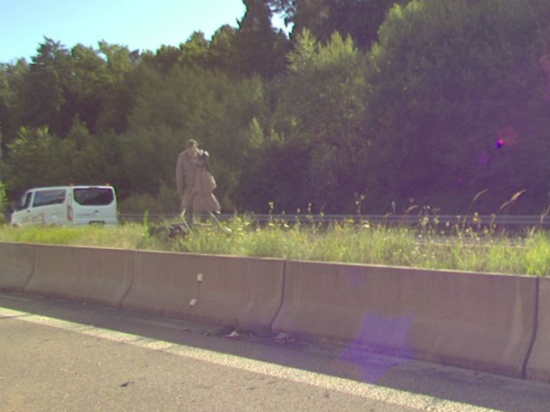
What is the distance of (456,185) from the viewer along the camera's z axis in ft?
117

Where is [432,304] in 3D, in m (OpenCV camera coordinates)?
(1.50, 0.92, 7.26)

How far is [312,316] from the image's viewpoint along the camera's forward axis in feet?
27.9

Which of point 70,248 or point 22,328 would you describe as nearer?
point 22,328

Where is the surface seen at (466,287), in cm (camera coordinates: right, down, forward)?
(176, 74, 697)

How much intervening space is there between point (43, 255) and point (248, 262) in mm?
5911

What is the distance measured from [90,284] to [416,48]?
80.2 ft

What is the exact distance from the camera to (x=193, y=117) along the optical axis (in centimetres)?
1279

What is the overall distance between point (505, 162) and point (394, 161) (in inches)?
224

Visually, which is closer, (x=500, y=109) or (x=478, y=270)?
(x=478, y=270)

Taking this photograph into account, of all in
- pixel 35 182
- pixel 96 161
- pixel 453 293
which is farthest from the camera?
pixel 35 182

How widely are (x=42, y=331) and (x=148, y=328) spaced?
1238mm

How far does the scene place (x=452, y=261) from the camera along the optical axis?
7.93 meters

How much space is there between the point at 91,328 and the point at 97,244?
3394 millimetres

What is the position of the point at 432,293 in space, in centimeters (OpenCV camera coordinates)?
(149, 81, 724)

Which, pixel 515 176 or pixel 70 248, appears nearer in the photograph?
pixel 70 248

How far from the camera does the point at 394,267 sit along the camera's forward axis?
7.74m

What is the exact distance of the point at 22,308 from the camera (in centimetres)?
1248

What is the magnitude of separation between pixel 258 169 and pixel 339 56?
8.34m

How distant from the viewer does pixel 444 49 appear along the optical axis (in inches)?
1271

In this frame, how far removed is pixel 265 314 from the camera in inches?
364

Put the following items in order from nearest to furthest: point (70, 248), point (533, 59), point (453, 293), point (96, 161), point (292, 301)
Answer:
point (453, 293) < point (292, 301) < point (70, 248) < point (533, 59) < point (96, 161)

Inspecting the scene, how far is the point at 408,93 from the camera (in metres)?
33.8
